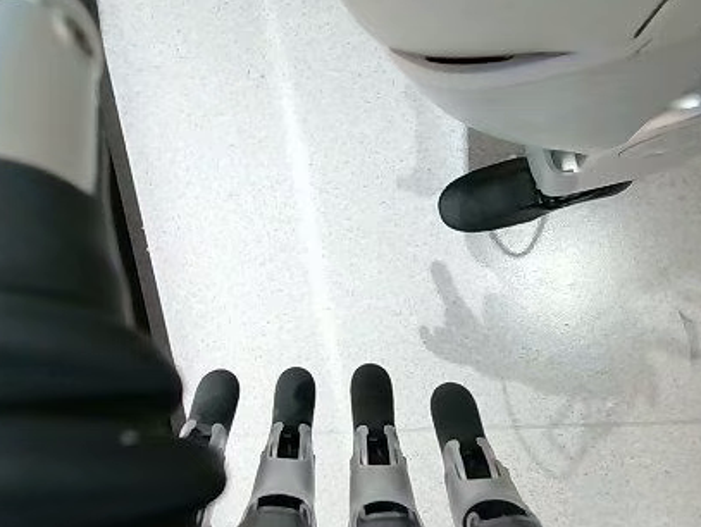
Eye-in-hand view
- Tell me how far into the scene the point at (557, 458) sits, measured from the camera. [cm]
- 59.7 cm
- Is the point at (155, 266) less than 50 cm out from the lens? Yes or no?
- no
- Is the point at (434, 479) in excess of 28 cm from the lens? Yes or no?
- yes
